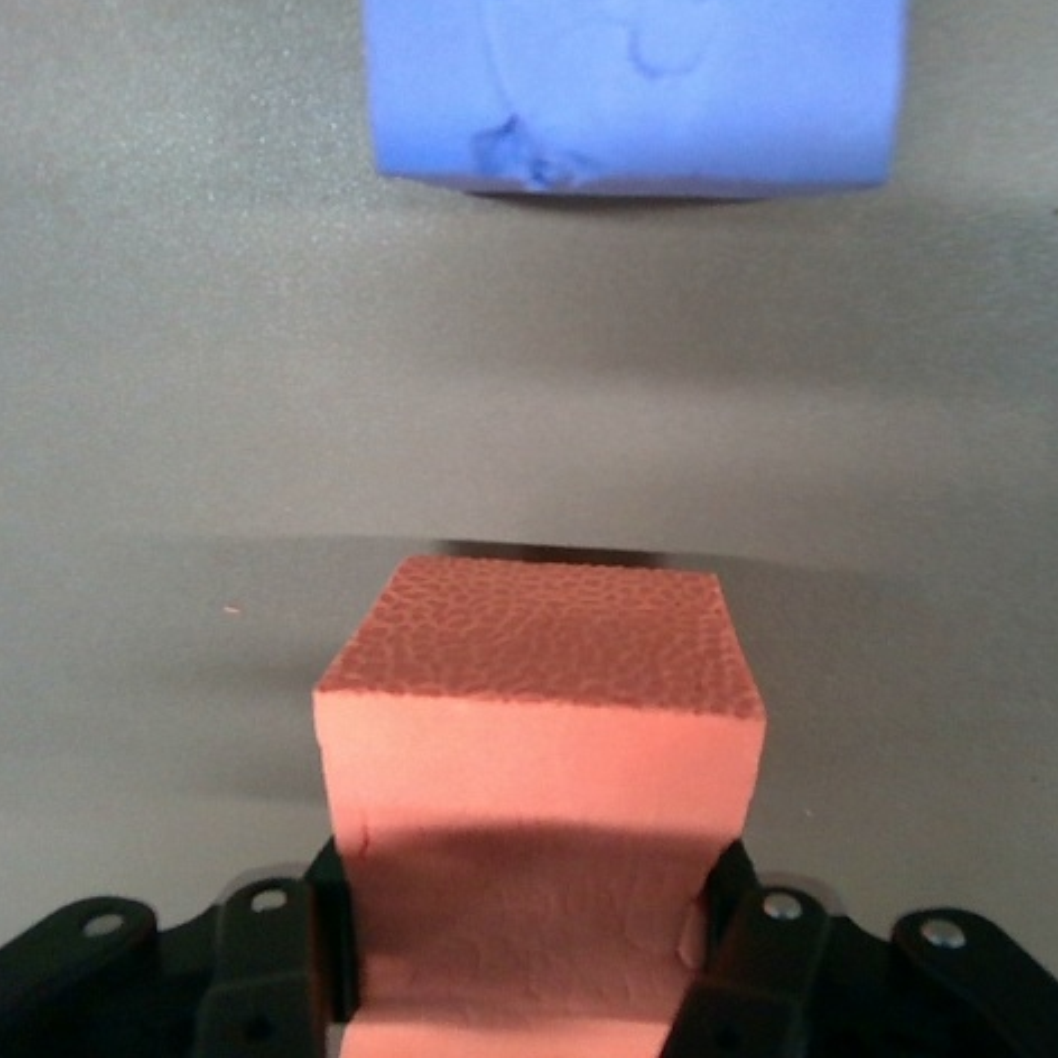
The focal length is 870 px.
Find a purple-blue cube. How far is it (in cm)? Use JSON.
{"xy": [637, 84], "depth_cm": 10.2}
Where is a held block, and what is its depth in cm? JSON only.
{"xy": [536, 756], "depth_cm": 11.8}
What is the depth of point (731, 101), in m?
0.102
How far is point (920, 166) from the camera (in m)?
0.155
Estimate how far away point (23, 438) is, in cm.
17.4
